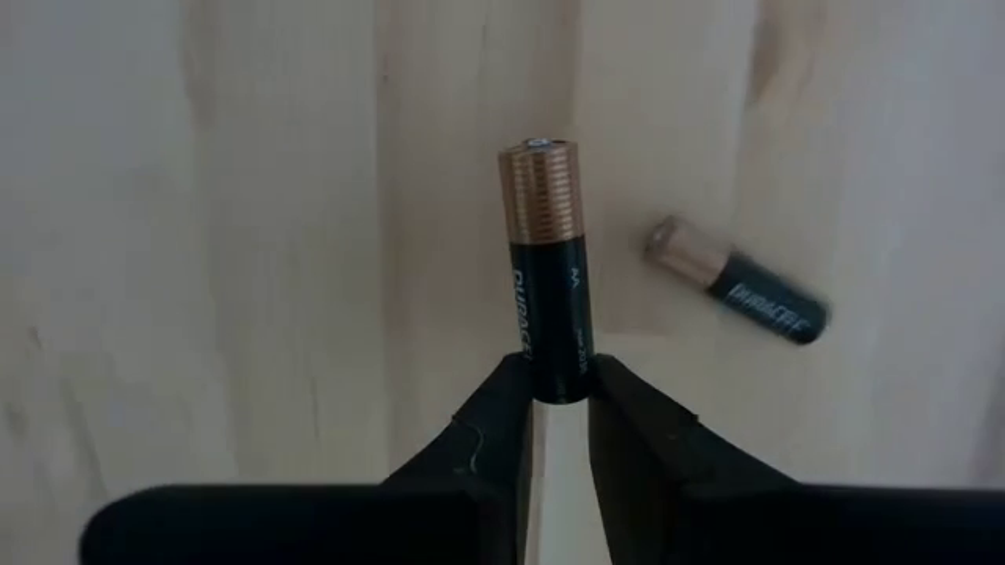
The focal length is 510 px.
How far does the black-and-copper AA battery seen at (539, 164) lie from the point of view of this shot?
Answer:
Approximately 87 millimeters.
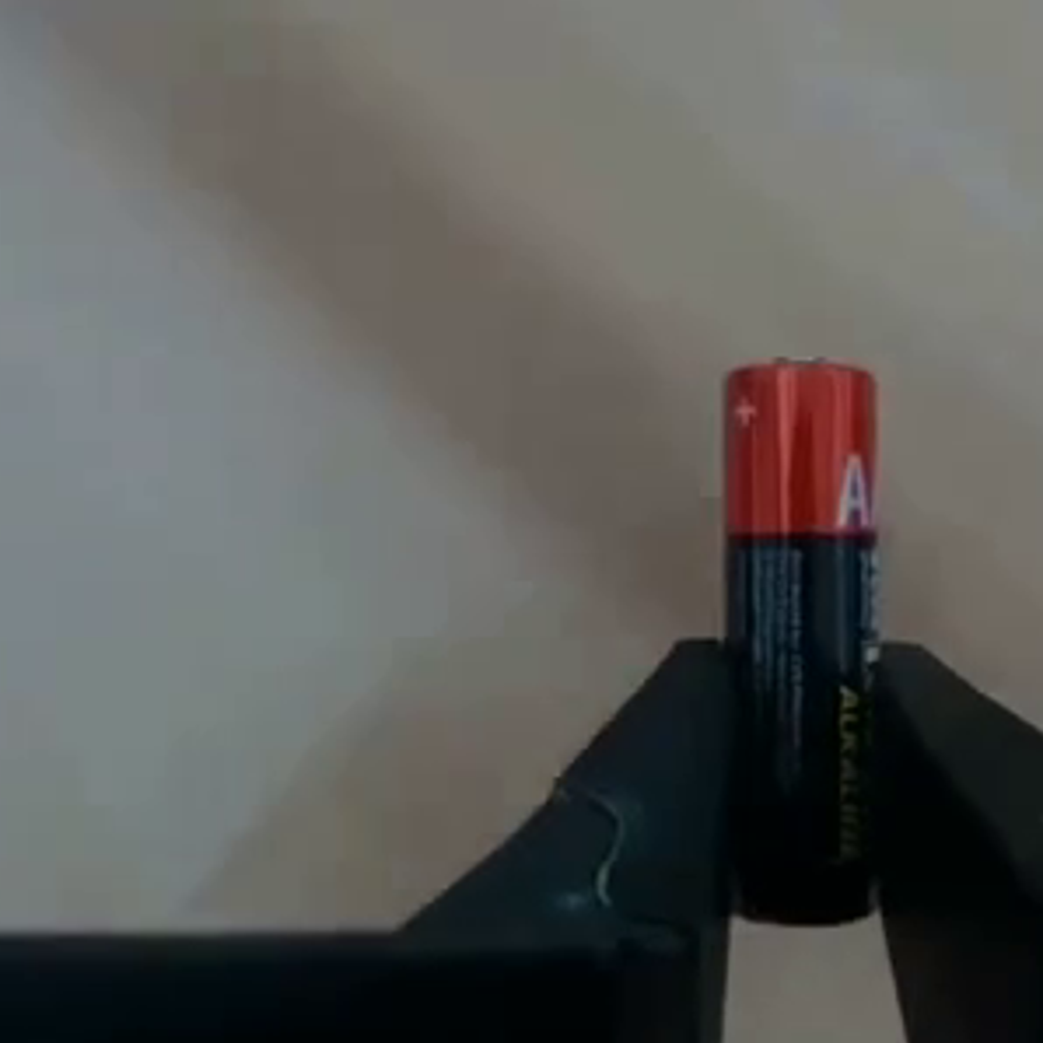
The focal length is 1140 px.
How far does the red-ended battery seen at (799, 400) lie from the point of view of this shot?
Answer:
Approximately 100 millimeters.
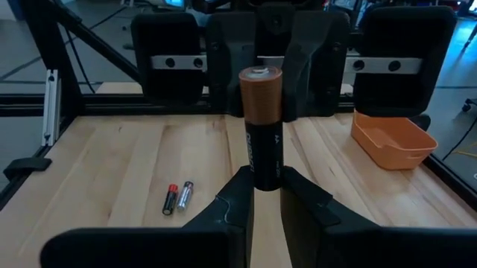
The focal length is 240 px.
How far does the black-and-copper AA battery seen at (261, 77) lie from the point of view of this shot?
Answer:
Approximately 85 millimeters.
